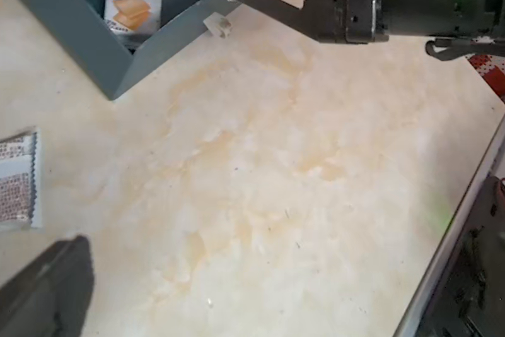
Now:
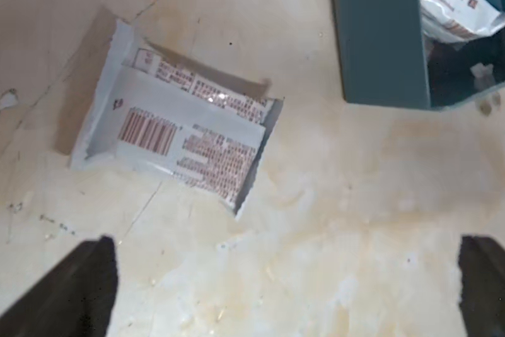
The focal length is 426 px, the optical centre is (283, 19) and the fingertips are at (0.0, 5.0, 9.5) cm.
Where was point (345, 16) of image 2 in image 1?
[68, 45]
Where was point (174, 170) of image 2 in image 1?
out of view
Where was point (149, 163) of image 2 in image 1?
out of view
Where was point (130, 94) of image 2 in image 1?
out of view
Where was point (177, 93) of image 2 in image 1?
out of view
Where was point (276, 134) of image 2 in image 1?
[49, 154]
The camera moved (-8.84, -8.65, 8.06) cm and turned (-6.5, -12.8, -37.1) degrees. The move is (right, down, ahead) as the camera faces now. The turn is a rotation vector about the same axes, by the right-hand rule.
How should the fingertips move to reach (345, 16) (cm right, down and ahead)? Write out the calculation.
Match in image 1: (68, 45)
Lens distortion: small
Without the rotation = (68, 45) rotated by (6.5, 12.8, 37.1) degrees = (209, -98)
Parallax in x = 209 − 345 = -136 px
Pixels from centre = 209 − 283 = -74 px
Depth = (focal length × move right − pixels from centre × move ahead) / parallax = (426 × (-8.84) − (-74) × 8.06) / (-136) = (-3765.84 − (-596.44)) / (-136) = -3169.4 / (-136) = 23.3 cm
Right of the camera = (x − centre x) × depth / focal length = (345 − 283) × 23.3 / 426 = 3.4 cm
Down from the camera = (y − centre y) × depth / focal length = (16 − 19) × 23.3 / 426 = -0.2 cm
Offset = (right, down, depth) − fingertips = (3.4, -0.2, 23.3) − (0.0, 5.0, 9.5) = (3.4, -5.2, 13.8) cm
Would the fingertips close on that exact spot? no
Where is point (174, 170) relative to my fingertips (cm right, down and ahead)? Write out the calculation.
Match in image 1: out of view, so can't triangulate
Estimated depth ≈ 16.8 cm
Right of the camera ≈ -4.3 cm
Down from the camera ≈ 5.6 cm
Offset = (right, down, depth) − fingertips = (-4.3, 5.6, 16.8) − (0.0, 5.0, 9.5) = (-4.3, 0.6, 7.3) cm
Would the fingertips close on that exact spot? no
